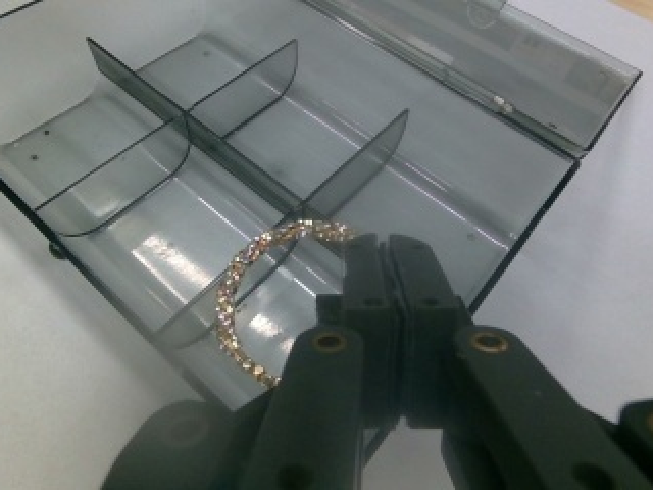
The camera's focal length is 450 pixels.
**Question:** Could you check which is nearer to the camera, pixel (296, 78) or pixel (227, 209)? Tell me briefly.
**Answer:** It's pixel (227, 209).

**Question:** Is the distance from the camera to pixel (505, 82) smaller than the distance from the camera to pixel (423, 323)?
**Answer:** No.

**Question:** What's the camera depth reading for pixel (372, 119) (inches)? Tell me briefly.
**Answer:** Estimated at 7.7 inches.

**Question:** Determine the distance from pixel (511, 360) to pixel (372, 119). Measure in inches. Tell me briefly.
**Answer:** Estimated: 5.9 inches.

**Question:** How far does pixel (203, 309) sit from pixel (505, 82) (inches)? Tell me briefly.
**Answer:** 6.9 inches or so.

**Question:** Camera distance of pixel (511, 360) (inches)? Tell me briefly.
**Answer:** Close to 2.5 inches.

